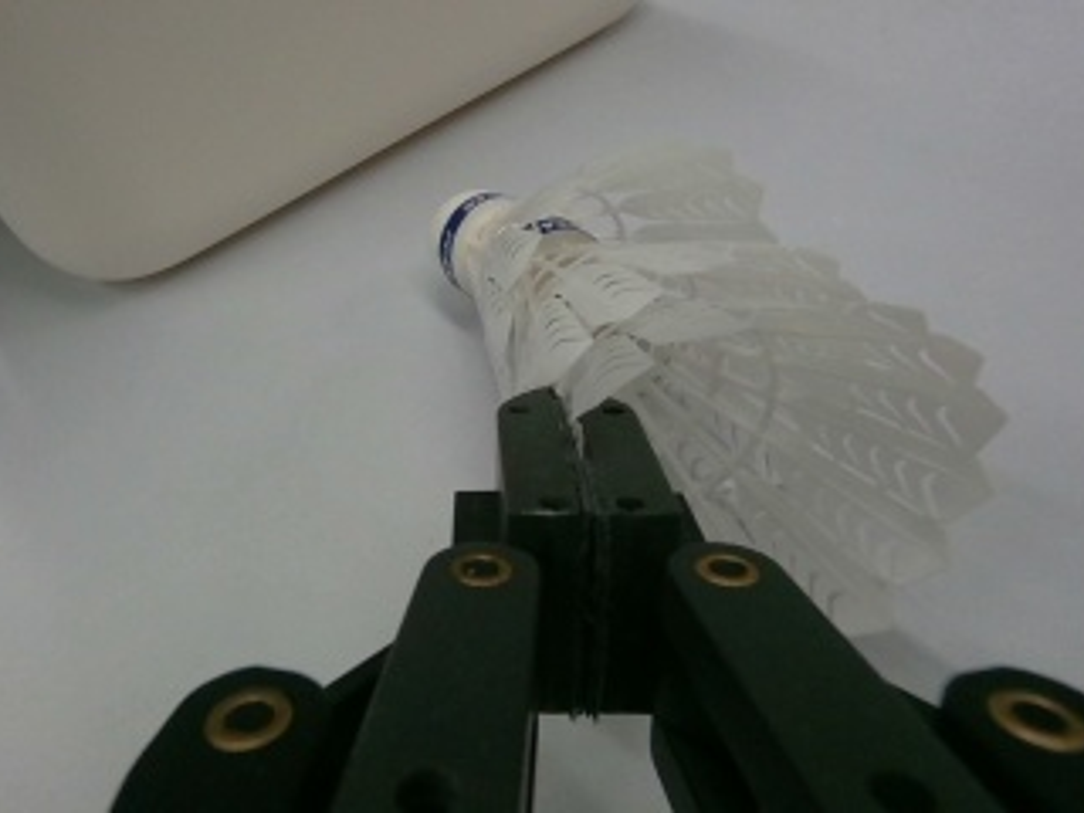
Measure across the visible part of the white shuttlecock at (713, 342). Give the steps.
True size ≈ 11.3 cm
Edges: (505, 196), (957, 513)
Size in pixels = √((957 - 505)² + (513 - 196)²) = 552 px
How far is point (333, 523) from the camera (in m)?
0.15
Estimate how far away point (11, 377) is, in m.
0.20
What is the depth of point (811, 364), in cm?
11.2
